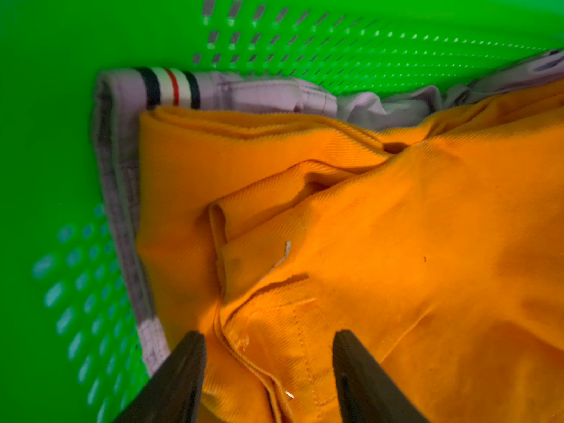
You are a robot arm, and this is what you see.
the surface at (x=504, y=355) camera range	19.2 cm
depth at the surface at (x=420, y=146)	15.8 cm
the surface at (x=270, y=207) camera range	11.8 cm
camera range to the surface at (x=511, y=59)	17.8 cm
nearest to cam (the surface at (x=495, y=19)|the surface at (x=388, y=369))	the surface at (x=495, y=19)
the surface at (x=320, y=18) depth (from camera)	9.9 cm
3D distance between the surface at (x=320, y=18) and the surface at (x=495, y=19)	9.9 cm
